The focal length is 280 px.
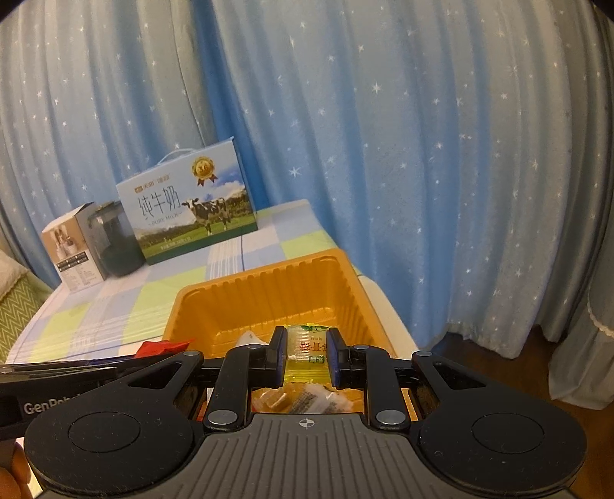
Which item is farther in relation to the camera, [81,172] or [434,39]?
[81,172]

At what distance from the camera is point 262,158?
27.90 inches

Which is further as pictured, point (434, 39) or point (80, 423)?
point (434, 39)

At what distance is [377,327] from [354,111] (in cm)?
61.0

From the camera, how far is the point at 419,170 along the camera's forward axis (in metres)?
0.693

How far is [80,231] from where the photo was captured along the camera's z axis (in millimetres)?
521

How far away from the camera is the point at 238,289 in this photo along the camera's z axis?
34.8 cm

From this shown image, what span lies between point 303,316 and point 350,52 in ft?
2.060

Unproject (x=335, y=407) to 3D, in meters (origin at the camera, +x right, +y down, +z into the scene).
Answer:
(0.025, 0.119, 0.220)

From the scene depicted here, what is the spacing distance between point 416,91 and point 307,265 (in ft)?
1.886

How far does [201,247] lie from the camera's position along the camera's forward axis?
60.5 centimetres

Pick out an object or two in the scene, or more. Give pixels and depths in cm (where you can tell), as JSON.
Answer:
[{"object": "yellow-green snack packet", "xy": [307, 347], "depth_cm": 12.8}, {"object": "red packet", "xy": [161, 347]}, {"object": "orange tray", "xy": [265, 292], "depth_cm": 35.1}]

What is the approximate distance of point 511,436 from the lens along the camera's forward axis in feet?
0.137

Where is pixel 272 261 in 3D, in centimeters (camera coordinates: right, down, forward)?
(-5.5, -0.7, 48.8)

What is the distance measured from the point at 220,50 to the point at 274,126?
266 millimetres

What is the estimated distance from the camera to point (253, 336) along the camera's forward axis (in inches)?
12.43

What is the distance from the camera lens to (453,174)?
736 millimetres

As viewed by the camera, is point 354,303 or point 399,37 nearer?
point 354,303
